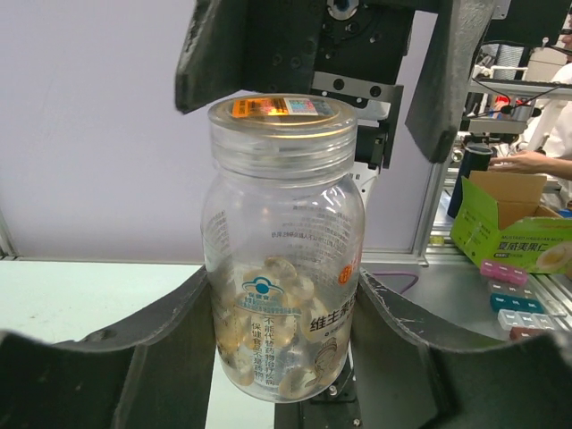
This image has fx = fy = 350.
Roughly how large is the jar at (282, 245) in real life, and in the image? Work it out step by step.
True size ~ 10.5 cm
Edges: (282, 95), (282, 402)
Size in the image = 402 - 95 = 307 px
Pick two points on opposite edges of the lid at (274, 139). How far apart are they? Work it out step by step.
True size ~ 3.8 cm
Edges: (212, 139), (355, 139)
Size in the image = 355 - 212 = 143 px
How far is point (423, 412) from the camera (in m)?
0.066
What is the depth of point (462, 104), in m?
0.114
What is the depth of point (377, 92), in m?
0.191
